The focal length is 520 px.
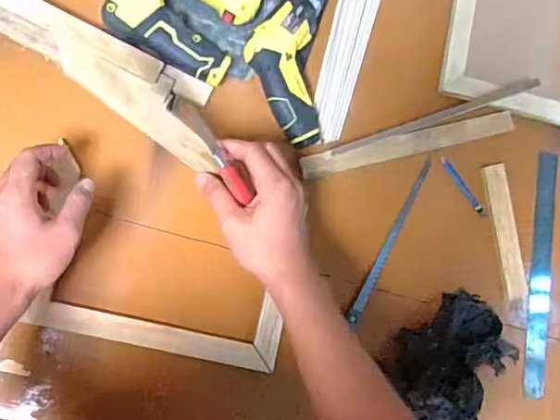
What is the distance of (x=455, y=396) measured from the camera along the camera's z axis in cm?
59.2

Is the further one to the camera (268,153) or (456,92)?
(456,92)

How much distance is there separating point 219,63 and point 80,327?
336 mm

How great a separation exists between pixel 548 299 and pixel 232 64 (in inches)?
19.94

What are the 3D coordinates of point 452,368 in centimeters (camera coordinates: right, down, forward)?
(19.8, 18.6, 61.3)

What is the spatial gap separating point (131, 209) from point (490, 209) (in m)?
0.454

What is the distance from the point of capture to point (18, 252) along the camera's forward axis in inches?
16.93

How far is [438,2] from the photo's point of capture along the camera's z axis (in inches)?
28.78

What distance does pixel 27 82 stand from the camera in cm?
56.5

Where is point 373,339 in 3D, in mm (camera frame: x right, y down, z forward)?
(112, 160, 636)

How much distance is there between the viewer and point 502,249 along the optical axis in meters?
0.696

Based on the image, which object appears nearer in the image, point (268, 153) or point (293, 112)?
point (268, 153)

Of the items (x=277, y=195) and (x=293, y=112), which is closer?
(x=277, y=195)

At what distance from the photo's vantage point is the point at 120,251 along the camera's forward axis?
0.574 m

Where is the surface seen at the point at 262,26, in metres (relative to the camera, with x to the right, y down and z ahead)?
(-0.023, -0.209, 0.603)

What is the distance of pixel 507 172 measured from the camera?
0.706 metres

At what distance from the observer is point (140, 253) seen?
0.580m

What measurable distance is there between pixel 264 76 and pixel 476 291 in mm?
385

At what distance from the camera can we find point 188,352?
596mm

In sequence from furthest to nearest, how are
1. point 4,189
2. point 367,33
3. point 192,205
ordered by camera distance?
1. point 367,33
2. point 192,205
3. point 4,189

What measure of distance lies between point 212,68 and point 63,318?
0.326 meters

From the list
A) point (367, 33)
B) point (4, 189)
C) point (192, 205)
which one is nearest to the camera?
point (4, 189)

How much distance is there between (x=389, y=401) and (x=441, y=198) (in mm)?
332
